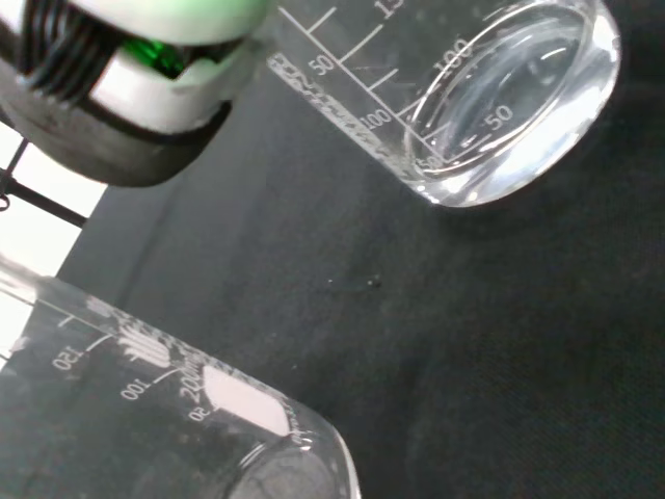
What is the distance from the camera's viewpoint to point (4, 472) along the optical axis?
9.1cm

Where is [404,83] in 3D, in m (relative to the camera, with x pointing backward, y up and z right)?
(-0.134, 0.035, 0.015)

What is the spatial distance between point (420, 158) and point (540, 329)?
0.162ft

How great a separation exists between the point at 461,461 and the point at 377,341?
0.146 ft

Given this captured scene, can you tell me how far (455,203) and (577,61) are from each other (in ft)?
0.14

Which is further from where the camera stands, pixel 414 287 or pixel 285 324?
pixel 285 324

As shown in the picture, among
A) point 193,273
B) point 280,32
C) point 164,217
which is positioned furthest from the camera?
point 164,217

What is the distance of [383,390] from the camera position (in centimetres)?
14.8

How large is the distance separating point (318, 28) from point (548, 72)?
0.05 m

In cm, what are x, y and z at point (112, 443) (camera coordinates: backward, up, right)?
(-10.1, -3.0, -3.5)

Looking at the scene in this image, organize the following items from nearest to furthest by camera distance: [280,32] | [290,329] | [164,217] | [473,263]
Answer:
[280,32], [473,263], [290,329], [164,217]

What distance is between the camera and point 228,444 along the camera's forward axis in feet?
0.37

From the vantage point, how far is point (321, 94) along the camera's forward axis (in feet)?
0.46

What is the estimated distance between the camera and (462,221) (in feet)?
0.53

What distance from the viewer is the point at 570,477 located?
10.3cm

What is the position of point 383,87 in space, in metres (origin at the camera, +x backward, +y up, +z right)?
(-0.135, 0.035, 0.010)

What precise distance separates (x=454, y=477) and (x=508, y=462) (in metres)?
0.01

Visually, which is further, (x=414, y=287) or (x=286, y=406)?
(x=414, y=287)

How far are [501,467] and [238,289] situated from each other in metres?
0.15

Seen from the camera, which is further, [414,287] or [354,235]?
[354,235]

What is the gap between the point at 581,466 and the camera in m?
0.10

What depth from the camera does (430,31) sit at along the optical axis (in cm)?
12.7

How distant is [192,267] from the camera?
0.29m
